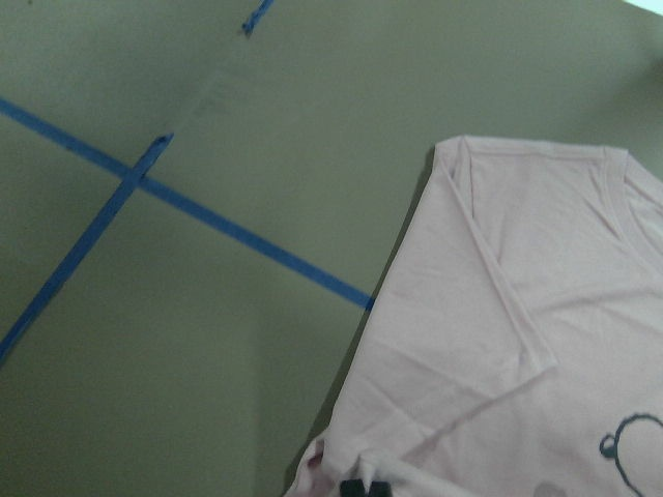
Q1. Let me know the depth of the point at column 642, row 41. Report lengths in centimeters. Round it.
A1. 47 centimeters

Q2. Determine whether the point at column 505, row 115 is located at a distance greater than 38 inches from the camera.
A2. No

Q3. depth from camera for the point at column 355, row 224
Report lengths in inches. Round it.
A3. 14 inches

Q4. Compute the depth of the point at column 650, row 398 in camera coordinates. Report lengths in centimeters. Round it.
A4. 35 centimeters

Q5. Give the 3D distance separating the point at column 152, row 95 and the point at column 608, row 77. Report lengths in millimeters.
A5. 403 millimeters

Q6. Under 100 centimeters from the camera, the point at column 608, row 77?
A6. Yes

